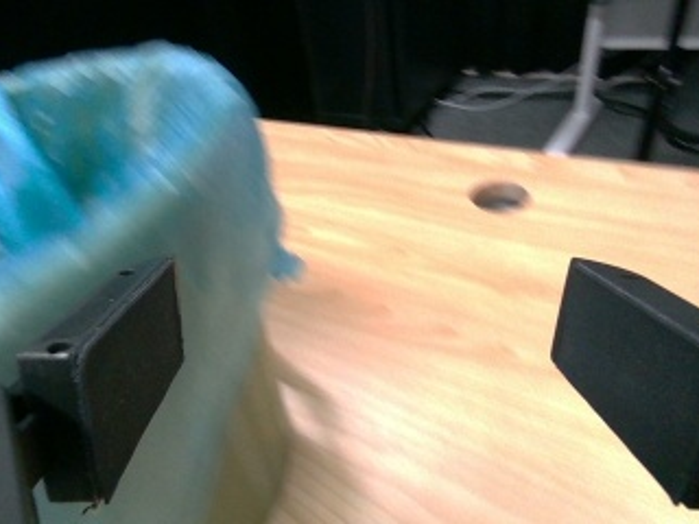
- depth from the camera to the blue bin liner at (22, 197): 233 mm
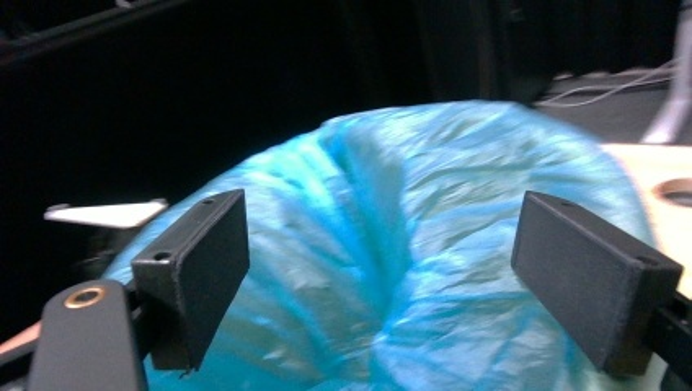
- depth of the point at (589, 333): 74 mm
